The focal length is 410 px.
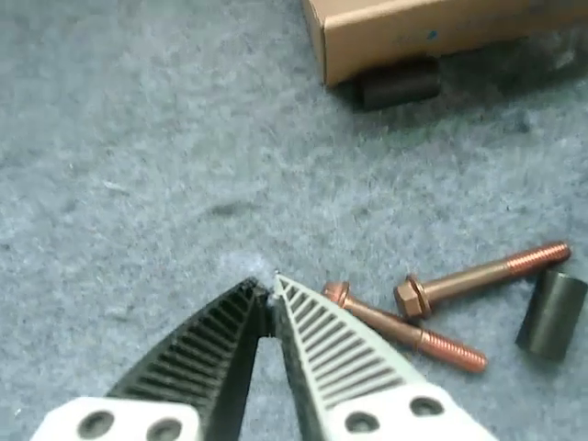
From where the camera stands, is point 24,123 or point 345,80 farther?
point 24,123

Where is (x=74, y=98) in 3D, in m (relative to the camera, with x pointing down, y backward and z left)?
(-0.064, -0.217, 0.114)

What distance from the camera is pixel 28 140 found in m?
0.216

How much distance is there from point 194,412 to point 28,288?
174 millimetres

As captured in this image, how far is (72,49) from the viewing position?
221mm

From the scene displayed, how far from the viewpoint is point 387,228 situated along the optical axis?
7.46 inches

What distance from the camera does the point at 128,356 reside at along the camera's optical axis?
19.6cm

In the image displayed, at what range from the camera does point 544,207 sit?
7.20 inches

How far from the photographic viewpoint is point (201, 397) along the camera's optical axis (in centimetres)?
8.2

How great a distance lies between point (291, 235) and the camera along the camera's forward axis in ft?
0.636

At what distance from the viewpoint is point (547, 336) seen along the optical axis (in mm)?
163

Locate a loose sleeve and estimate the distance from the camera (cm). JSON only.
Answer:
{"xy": [551, 315], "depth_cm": 16.4}

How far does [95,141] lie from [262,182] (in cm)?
9.0

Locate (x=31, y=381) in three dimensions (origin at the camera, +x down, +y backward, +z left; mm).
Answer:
(78, -200, 127)

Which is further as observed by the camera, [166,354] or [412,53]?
[412,53]

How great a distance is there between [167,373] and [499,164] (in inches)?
6.52

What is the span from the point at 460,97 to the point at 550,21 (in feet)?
0.165

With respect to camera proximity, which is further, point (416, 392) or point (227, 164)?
point (227, 164)
